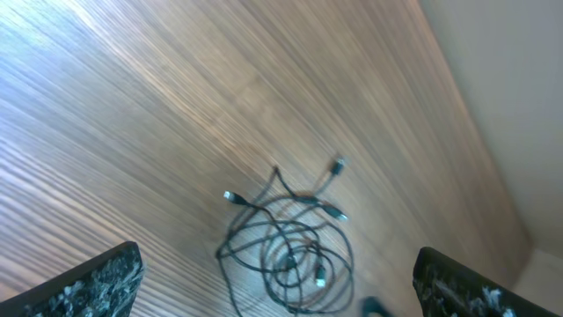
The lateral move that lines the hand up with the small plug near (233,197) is 6.2 cm left.
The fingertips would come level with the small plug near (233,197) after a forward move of 23.4 cm.
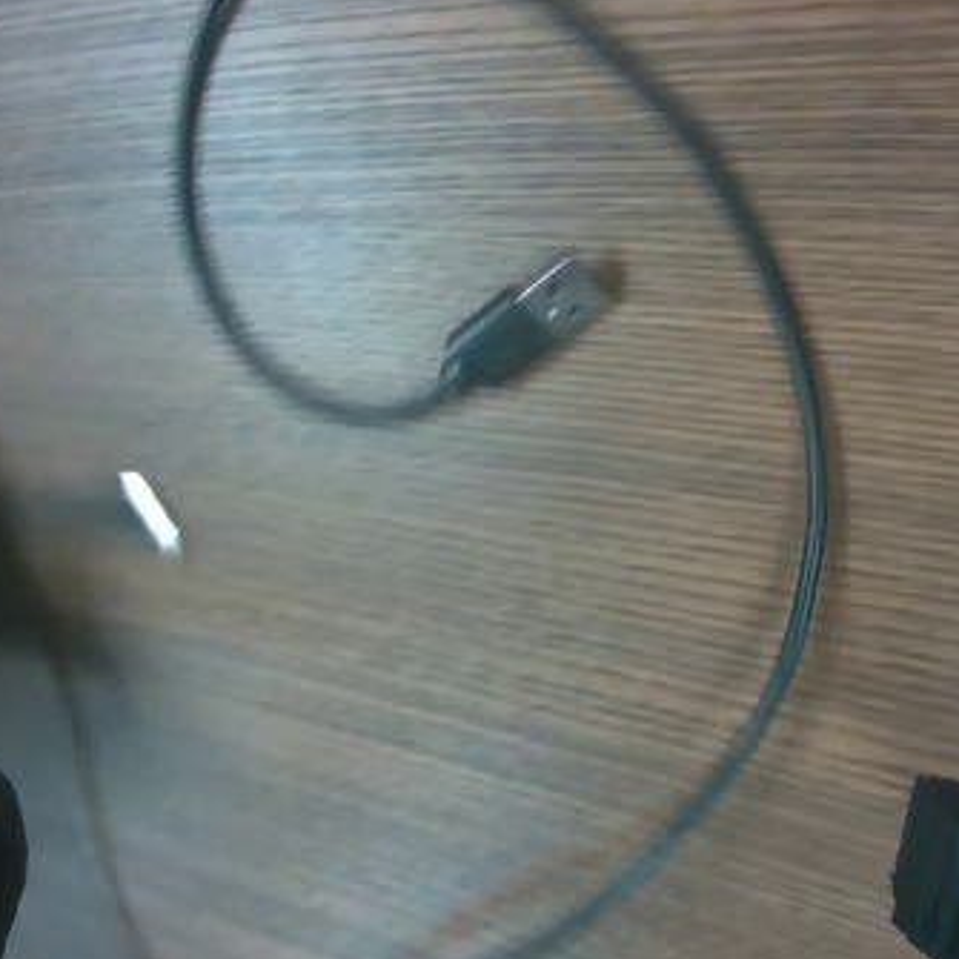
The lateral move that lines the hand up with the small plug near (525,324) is 0.9 cm right.
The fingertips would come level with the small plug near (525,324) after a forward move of 10.9 cm.
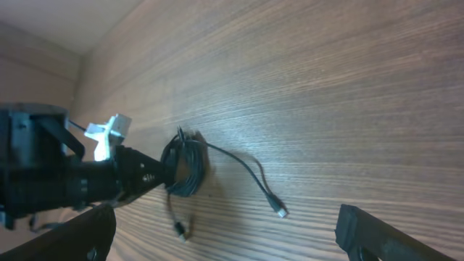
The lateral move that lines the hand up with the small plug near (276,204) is 5.2 cm right.
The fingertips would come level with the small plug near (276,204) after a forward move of 13.4 cm.
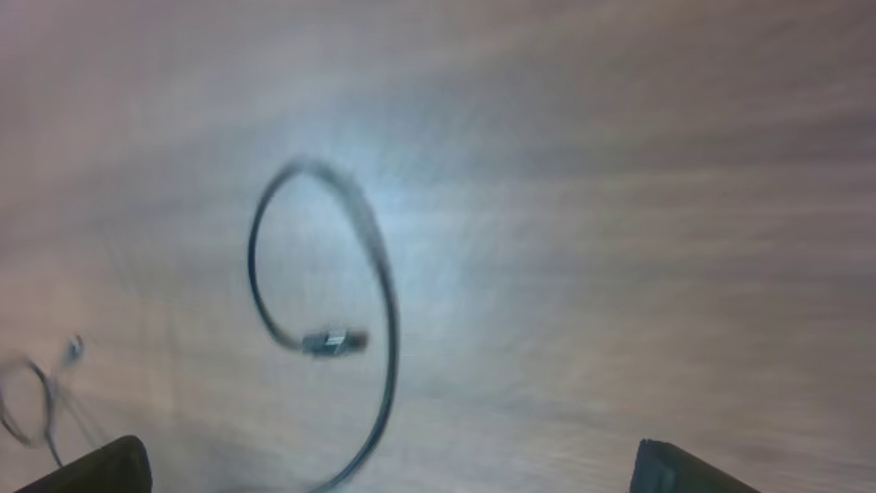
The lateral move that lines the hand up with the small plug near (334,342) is 3.6 cm left.
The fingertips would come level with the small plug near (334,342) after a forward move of 16.6 cm.
